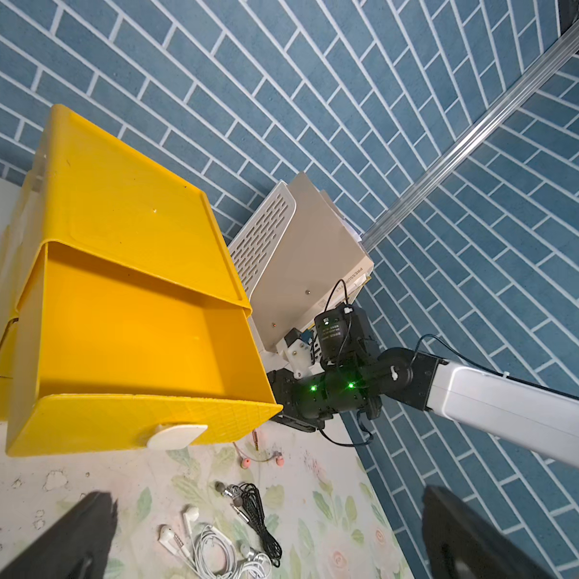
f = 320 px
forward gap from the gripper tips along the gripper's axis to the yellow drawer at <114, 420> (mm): 87
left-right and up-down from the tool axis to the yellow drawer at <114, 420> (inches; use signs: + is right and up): [-3.7, -2.3]
